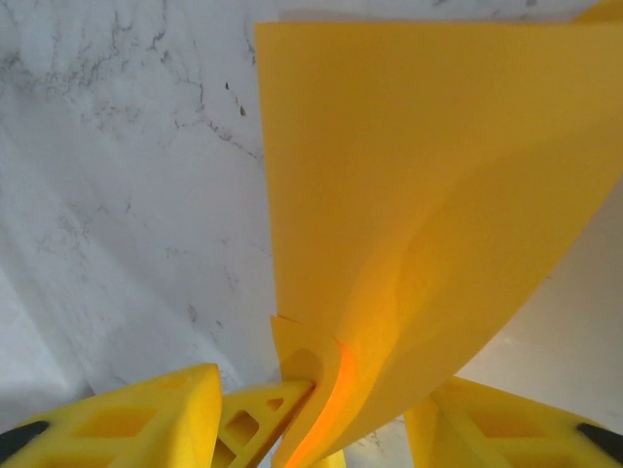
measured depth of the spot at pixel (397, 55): 8.3 cm
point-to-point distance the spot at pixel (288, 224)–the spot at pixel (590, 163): 8.5 cm
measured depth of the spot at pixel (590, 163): 6.8 cm
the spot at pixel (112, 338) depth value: 36.7 cm
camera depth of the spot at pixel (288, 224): 12.9 cm
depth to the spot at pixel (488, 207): 8.1 cm
